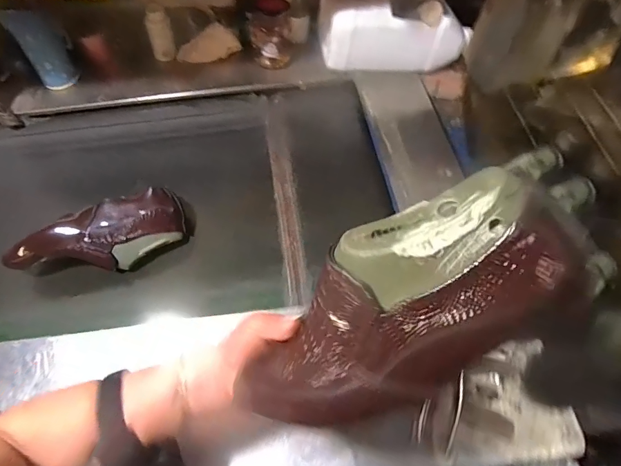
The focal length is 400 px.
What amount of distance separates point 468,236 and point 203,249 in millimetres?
563

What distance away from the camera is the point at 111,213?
0.605 metres

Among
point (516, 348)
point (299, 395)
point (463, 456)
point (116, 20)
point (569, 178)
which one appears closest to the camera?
point (299, 395)

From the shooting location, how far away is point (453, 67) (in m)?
0.881

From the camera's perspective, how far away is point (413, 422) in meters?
0.516

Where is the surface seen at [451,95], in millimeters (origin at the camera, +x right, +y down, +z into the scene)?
(296, -292, 885)

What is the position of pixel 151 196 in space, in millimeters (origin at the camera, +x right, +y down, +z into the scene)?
(-260, -60, 636)

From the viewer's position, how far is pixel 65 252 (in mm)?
582

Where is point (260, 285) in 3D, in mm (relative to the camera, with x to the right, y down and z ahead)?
(-94, 96, 738)

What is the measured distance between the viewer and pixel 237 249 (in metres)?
0.738

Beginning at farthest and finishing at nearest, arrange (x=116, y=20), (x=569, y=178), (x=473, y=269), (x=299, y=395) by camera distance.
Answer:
(x=116, y=20) → (x=569, y=178) → (x=299, y=395) → (x=473, y=269)

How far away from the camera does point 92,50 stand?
80.9 centimetres

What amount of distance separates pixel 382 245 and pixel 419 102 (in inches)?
26.79

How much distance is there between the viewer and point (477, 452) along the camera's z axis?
1.657ft

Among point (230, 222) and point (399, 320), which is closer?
point (399, 320)

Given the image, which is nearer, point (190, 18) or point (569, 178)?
point (569, 178)

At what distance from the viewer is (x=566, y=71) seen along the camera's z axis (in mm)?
619

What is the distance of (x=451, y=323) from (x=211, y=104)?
0.716 metres

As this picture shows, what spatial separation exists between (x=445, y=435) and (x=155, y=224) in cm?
50.1

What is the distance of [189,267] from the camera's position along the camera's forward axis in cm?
70.5

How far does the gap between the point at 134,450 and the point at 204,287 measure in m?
0.363

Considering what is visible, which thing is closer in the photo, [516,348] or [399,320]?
[399,320]

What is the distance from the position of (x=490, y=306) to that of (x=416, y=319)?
4.1 cm
